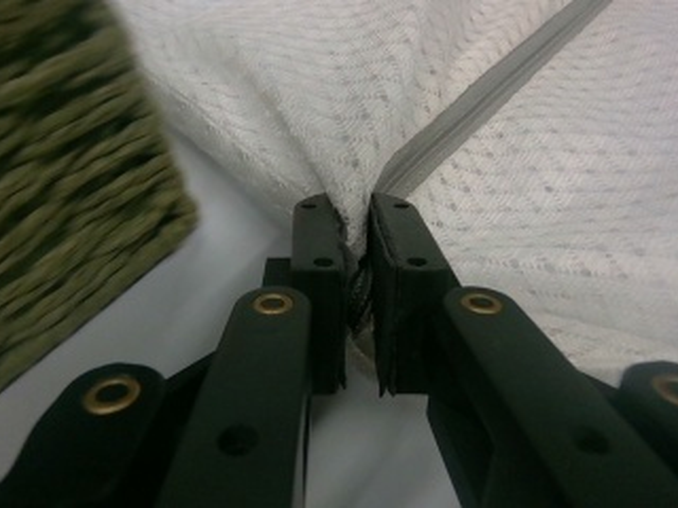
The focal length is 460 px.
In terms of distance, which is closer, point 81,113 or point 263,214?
point 81,113

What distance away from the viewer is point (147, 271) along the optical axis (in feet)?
0.39

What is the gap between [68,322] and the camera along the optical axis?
0.10 metres

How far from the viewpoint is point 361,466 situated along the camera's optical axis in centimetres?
10.4

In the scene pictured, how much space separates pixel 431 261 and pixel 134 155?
0.198 feet

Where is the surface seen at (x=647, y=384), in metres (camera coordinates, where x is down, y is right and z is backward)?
(0.017, 0.041, -0.062)

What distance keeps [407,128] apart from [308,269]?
66mm

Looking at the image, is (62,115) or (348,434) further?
(348,434)

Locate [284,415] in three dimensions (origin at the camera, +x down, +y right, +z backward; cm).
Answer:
(1.9, -0.6, -5.5)

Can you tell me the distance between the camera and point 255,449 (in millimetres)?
50

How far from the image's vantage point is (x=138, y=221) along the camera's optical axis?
4.03 inches

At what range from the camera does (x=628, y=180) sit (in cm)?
13.8

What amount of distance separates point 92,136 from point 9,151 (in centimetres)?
1.3

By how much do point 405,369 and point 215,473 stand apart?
0.04 meters

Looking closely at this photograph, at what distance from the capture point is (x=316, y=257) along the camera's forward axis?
83 millimetres

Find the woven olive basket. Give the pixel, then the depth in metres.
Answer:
(1,200), 0.073 metres

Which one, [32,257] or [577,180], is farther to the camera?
[577,180]

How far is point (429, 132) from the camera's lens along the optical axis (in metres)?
0.13
